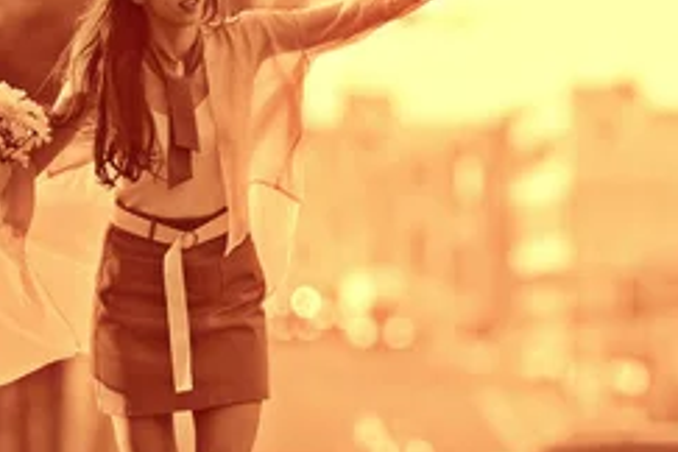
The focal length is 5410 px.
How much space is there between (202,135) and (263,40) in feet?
1.10

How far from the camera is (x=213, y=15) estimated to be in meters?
12.7

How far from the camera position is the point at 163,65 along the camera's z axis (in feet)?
41.3

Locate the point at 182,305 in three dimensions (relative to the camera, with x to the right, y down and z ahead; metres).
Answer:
(-0.36, 0.18, 12.47)

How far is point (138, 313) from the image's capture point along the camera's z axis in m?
12.5

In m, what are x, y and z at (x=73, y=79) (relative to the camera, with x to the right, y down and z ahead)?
(-0.62, -0.34, 12.72)

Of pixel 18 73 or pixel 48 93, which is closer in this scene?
pixel 48 93

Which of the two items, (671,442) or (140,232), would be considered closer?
(140,232)

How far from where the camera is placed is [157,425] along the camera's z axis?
498 inches

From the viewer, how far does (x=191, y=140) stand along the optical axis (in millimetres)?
12550

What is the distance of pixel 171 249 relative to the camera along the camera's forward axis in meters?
12.5

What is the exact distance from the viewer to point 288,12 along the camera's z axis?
13.0 m

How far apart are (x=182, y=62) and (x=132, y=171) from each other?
0.99 feet

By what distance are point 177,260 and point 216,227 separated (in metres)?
0.14

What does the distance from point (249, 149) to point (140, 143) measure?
0.30m

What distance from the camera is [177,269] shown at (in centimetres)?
1252

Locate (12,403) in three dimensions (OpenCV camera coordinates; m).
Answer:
(-4.58, 2.48, 76.02)

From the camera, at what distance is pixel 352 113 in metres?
48.1

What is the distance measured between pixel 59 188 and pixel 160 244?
37 cm

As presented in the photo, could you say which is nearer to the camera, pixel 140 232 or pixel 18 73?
pixel 140 232

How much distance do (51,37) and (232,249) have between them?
71.8 feet
